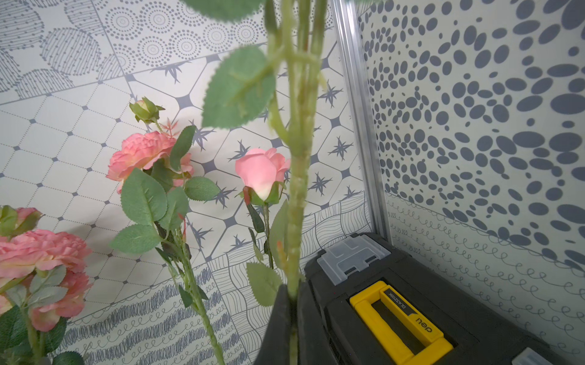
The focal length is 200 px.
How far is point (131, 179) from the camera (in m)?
0.184
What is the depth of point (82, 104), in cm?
31.5
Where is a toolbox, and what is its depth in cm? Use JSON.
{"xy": [399, 317], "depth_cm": 30.3}
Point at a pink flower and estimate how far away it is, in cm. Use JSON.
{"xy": [263, 166], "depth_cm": 20.0}
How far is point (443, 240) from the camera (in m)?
0.362
